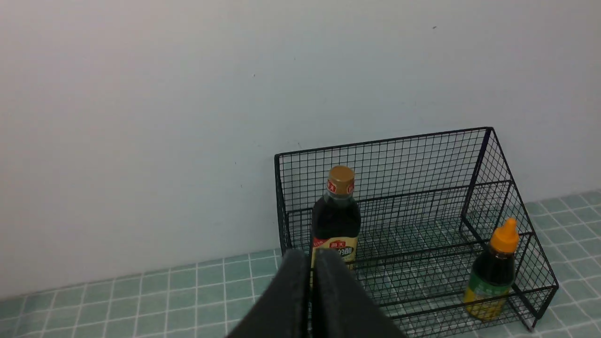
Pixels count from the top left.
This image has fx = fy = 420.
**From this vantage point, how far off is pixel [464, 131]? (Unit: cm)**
69.1 centimeters

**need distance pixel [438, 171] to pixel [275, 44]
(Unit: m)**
0.389 meters

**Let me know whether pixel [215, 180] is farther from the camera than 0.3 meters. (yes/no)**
yes

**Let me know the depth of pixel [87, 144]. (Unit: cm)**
59.1 centimeters

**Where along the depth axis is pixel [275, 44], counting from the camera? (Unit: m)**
0.555 meters

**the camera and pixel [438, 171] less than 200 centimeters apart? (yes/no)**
yes

